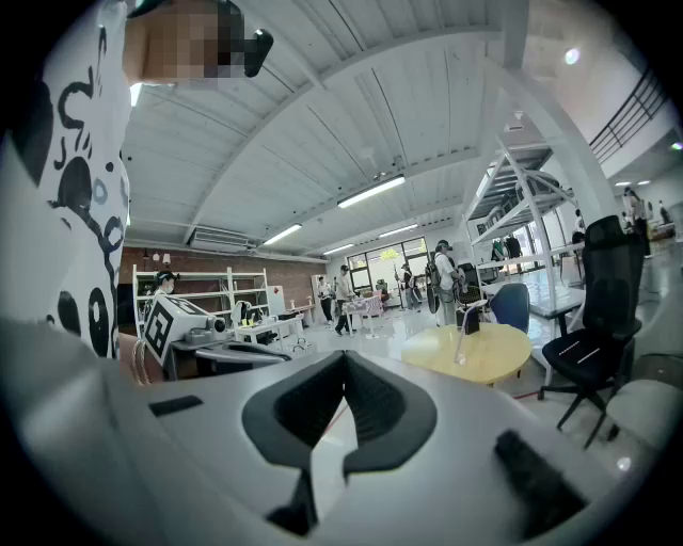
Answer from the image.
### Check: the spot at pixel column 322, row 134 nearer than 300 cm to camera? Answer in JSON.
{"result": true}

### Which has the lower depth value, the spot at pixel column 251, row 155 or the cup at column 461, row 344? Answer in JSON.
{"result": "cup at column 461, row 344"}

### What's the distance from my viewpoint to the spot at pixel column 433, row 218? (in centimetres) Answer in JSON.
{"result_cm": 462.3}

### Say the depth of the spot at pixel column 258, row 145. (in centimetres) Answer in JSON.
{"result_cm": 139.9}

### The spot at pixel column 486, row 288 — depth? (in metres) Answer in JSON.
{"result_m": 2.189}

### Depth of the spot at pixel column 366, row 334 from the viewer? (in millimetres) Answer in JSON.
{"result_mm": 3570}

